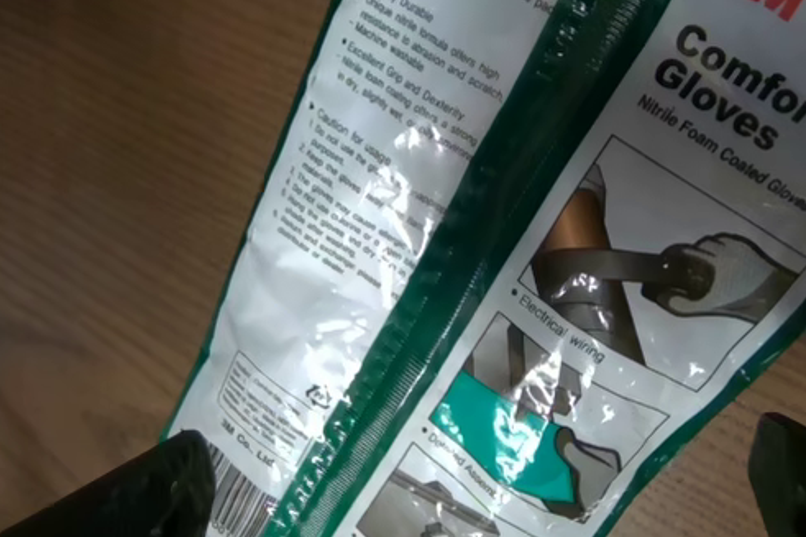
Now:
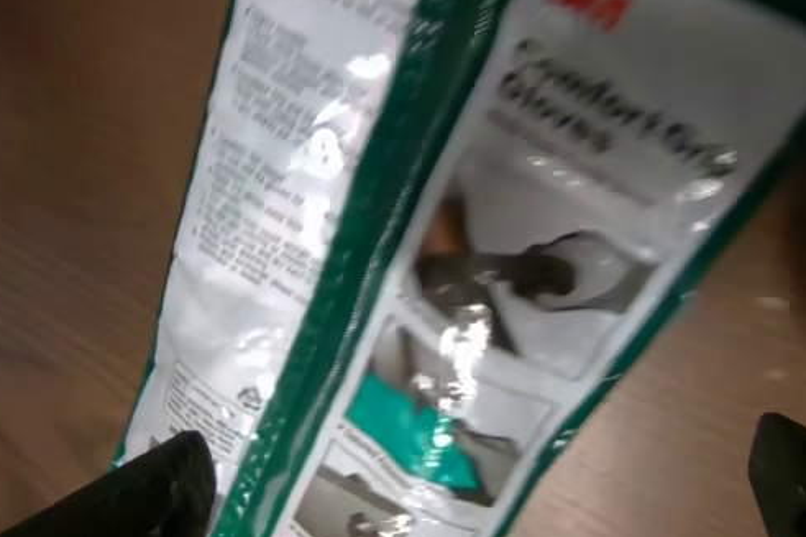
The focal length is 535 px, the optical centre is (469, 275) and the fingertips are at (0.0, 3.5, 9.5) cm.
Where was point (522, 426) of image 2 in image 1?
[631, 437]
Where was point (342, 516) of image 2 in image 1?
[415, 526]
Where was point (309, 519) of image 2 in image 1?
[375, 528]
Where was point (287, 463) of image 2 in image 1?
[355, 467]
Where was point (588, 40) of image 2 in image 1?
[759, 30]
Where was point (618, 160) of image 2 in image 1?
[781, 158]
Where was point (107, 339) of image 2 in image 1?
[156, 327]
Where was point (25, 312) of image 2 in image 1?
[66, 295]
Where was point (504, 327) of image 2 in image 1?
[628, 331]
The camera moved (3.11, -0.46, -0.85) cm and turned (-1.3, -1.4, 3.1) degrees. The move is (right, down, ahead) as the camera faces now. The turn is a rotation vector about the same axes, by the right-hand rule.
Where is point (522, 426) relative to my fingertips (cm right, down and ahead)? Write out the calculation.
In image 1: (631, 437)
Lens distortion: small
Corrected for the turn = (631, 437) rotated by (1.3, 1.4, -3.1) degrees = (653, 416)
Parallax in x = 653 - 522 = 131 px
Pixels from centre = 653 - 469 = 184 px
Depth = (focal length * move right - pixels from centre * move ahead) / parallax = (535 * 3.11 - 184 * (-0.85)) / 131 = (1663.85 - (-156.4)) / 131 = 1820.25 / 131 = 13.9 cm
Right of the camera = (x - centre x) * depth / focal length = (522 - 469) * 13.9 / 535 = 1.4 cm
Down from the camera = (y - centre y) * depth / focal length = (426 - 275) * 13.9 / 535 = 3.9 cm
From the fingertips = (right, down, depth) - fingertips = (1.4, 3.9, 13.9) - (0.0, 3.5, 9.5) = (1.4, 0.4, 4.4) cm
Between the fingers? no
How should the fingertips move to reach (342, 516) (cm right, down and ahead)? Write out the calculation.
In image 1: (415, 526)
Lens distortion: small
Corrected for the turn = (415, 526) rotated by (1.3, 1.4, -3.1) degrees = (442, 513)
Parallax in x = 442 - 342 = 100 px
Pixels from centre = 442 - 469 = -27 px
Depth = (focal length * move right - pixels from centre * move ahead) / parallax = (535 * 3.11 - (-27) * (-0.85)) / 100 = (1663.85 - 22.95) / 100 = 1640.9 / 100 = 16.4 cm
Right of the camera = (x - centre x) * depth / focal length = (342 - 469) * 16.4 / 535 = -3.9 cm
Down from the camera = (y - centre y) * depth / focal length = (516 - 275) * 16.4 / 535 = 7.4 cm
From the fingertips = (right, down, depth) - fingertips = (-3.9, 7.4, 16.4) - (0.0, 3.5, 9.5) = (-3.9, 3.9, 6.9) cm
Between the fingers? no
